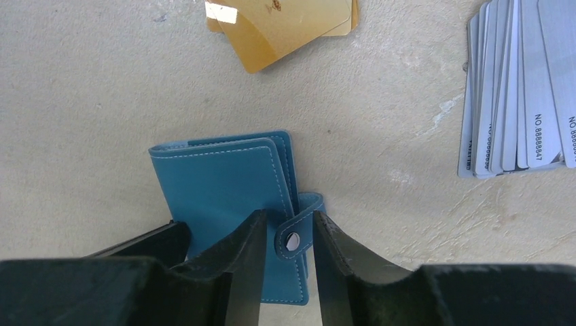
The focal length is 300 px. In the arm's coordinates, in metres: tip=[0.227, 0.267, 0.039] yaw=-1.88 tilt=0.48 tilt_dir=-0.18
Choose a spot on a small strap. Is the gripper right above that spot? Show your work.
Small strap: pixel (297, 225)
Where the gripper would land: (290, 213)
Gap right in the image ≈ 0.003 m
Gap up in the image ≈ -0.006 m
Image right, in the arm's axes = (cos(yaw), sin(yaw)) = (cos(-1.88), sin(-1.88)) = (-0.304, -0.953)
Image up, in the arm's axes = (-sin(yaw), cos(yaw)) = (0.953, -0.304)
Move = gap right · image right + gap up · image up = 0.003 · (-0.304, -0.953) + (-0.006) · (0.953, -0.304) = (-0.007, -0.001) m
New position = tip + move = (0.227, 0.267) + (-0.007, -0.001) = (0.220, 0.266) m
Distance to move = √((-0.007)² + (-0.001)²) = 0.007 m
Lined up (within 0.02 m)? 0.007 < 0.02, so yes
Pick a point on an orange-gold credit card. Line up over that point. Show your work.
Orange-gold credit card: pixel (269, 26)
Where the gripper would land: (290, 213)
Gap right in the image ≈ -0.010 m
Gap up in the image ≈ 0.090 m
Image right, in the arm's axes = (cos(yaw), sin(yaw)) = (cos(-1.88), sin(-1.88)) = (-0.304, -0.953)
Image up, in the arm's axes = (-sin(yaw), cos(yaw)) = (0.953, -0.304)
Move = gap right · image right + gap up · image up = -0.010 · (-0.304, -0.953) + 0.090 · (0.953, -0.304) = (0.089, -0.018) m
New position = tip + move = (0.227, 0.267) + (0.089, -0.018) = (0.316, 0.249) m
Distance to move = √(0.089² + (-0.018)²) = 0.091 m
Lined up already (within 0.02 m)? 0.091 ≥ 0.02, so no
